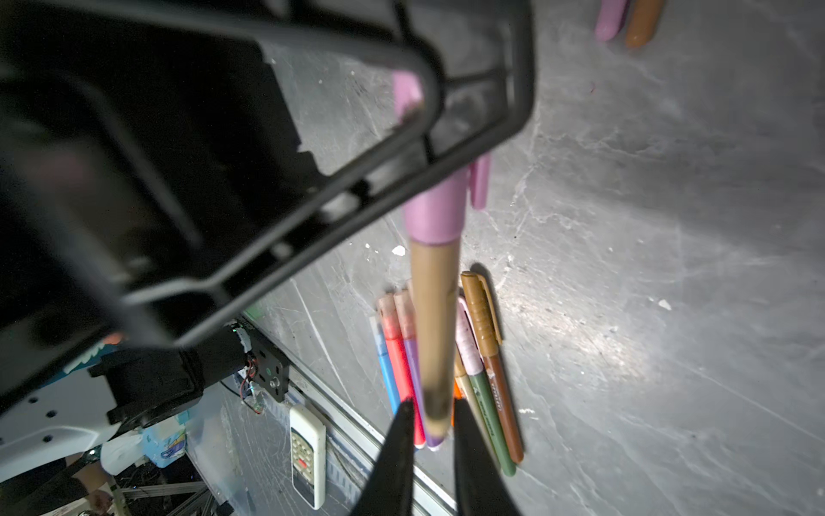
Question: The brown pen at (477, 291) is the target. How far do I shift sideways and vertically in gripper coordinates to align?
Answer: Right: 3.4 centimetres / down: 2.6 centimetres.

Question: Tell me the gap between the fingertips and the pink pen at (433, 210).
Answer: 6.8 centimetres.

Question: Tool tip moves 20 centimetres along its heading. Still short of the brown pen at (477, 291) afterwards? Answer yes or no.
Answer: No.

